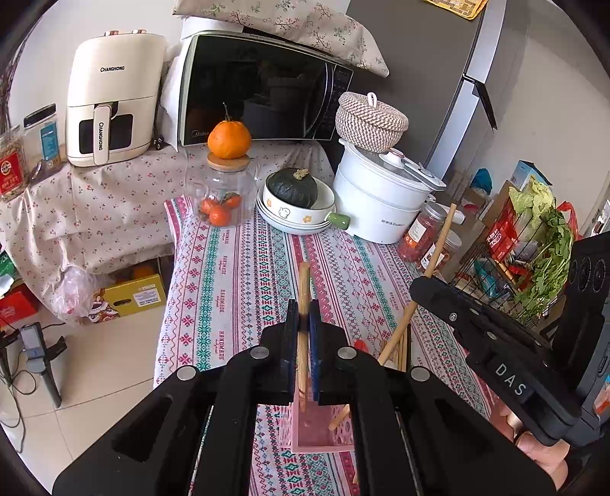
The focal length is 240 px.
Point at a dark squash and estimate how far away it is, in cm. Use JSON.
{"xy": [293, 185], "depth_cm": 42.7}
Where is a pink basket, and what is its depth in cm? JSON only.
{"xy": [304, 431], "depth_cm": 21.6}
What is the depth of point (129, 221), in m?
0.425
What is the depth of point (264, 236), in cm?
45.2
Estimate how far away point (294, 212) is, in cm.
42.4
